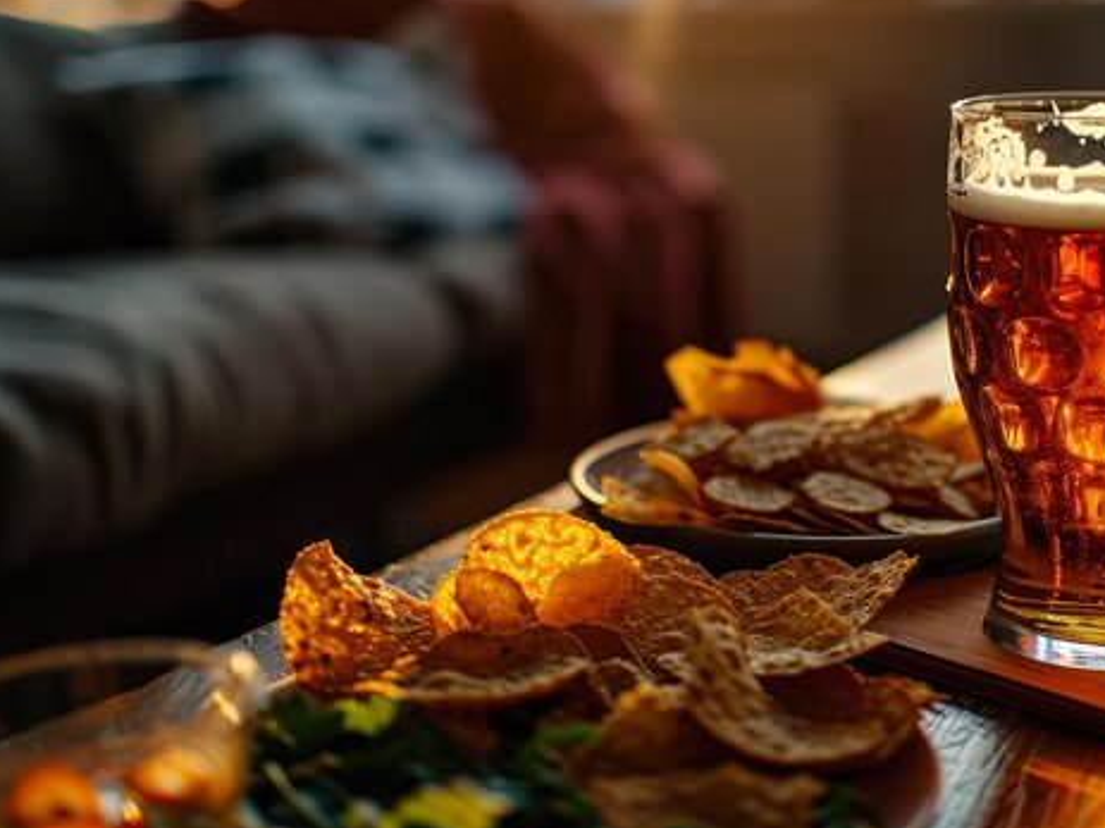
Input: Distance of the dark ceramic plate at pixel (762, 545) from the lens?
Output: Depth: 3.4 feet.
Input: distance from camera to the red throw blanket?
Output: The camera is 9.4 feet from the red throw blanket.
Input: Guess how far the couch cushion at pixel (297, 141) is from the lens.
Output: The depth is 8.4 feet.
Input: I'd like the distance from the camera to the spot at pixel (409, 390).
Output: About 7.4 feet from the camera.
Input: Tell me the distance between the dark ceramic plate at pixel (762, 545) and the red throw blanket at pixel (576, 165).
Output: Roughly 6.1 feet in a straight line.
